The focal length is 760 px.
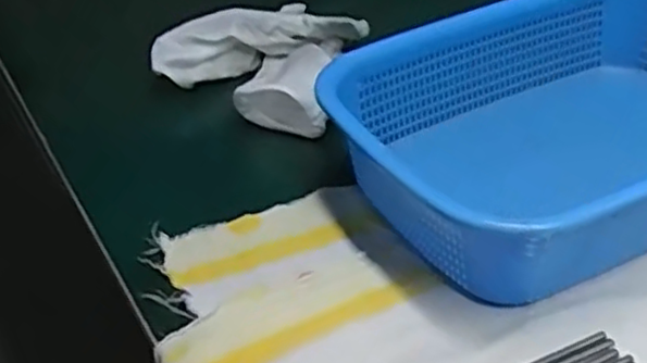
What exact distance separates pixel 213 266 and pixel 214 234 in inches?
1.08

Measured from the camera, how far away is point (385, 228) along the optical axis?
44.5 centimetres

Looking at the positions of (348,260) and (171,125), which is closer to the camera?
(348,260)

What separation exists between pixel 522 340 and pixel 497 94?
0.22 m

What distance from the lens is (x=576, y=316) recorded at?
0.38m

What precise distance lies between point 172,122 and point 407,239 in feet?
0.86

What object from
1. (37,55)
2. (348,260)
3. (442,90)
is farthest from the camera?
(37,55)

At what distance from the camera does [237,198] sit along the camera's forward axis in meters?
0.59

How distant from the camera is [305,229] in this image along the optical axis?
452mm

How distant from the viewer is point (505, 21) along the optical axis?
1.703ft

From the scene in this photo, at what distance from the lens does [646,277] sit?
15.43 inches

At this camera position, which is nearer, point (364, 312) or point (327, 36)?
point (364, 312)

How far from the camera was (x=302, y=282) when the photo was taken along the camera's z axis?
41.5 cm

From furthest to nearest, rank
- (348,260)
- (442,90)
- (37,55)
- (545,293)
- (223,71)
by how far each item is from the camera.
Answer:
1. (37,55)
2. (223,71)
3. (442,90)
4. (348,260)
5. (545,293)

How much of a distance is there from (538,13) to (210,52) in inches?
9.63

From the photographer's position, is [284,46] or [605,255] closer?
[605,255]

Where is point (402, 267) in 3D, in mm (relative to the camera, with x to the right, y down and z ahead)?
(45, 48, 419)

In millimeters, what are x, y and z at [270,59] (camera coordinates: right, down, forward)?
(-41, -95, 605)

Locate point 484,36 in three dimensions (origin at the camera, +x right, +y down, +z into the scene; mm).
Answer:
(110, -98, 517)

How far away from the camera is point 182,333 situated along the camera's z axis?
0.39 m

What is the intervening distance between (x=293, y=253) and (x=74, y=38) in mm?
516

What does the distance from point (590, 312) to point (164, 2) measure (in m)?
0.63

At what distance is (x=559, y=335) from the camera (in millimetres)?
368
